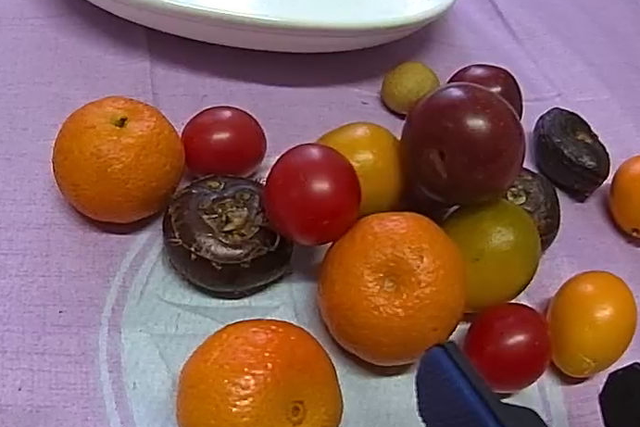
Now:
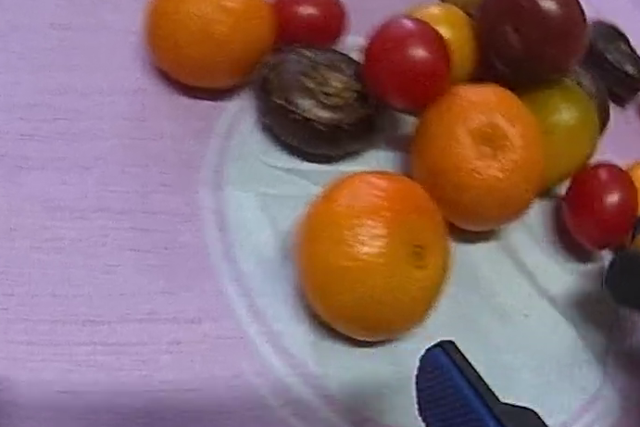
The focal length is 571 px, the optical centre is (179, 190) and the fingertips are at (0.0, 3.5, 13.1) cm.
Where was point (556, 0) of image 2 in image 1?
[486, 116]
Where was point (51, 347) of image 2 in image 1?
out of view
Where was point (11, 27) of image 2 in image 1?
out of view
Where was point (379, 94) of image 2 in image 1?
[282, 229]
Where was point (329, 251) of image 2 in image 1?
[197, 408]
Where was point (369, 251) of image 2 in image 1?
[236, 411]
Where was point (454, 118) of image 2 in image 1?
[357, 253]
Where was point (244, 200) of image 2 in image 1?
[139, 341]
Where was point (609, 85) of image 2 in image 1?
[566, 182]
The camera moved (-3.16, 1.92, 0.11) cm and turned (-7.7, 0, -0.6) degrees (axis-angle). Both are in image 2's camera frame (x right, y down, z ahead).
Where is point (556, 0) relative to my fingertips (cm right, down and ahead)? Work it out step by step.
Same point in image 1: (486, 116)
Lens distortion: too large to triangulate
Depth by eye ≈ 15.0 cm
Right of the camera ≈ 12.4 cm
Down from the camera ≈ -6.2 cm
Offset = (right, down, depth) - fingertips = (12.4, -6.2, 15.0) - (0.0, 3.5, 13.1) = (12.4, -9.7, 1.9) cm
Would the fingertips close on that exact spot? no
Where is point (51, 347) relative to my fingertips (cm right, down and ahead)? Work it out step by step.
Same point in image 1: out of view, so can't triangulate
Depth by eye ≈ 13.9 cm
Right of the camera ≈ -3.3 cm
Down from the camera ≈ 4.0 cm
Offset = (right, down, depth) - fingertips = (-3.3, 4.0, 13.9) - (0.0, 3.5, 13.1) = (-3.3, 0.5, 0.8) cm
Would the fingertips close on that exact spot? maybe
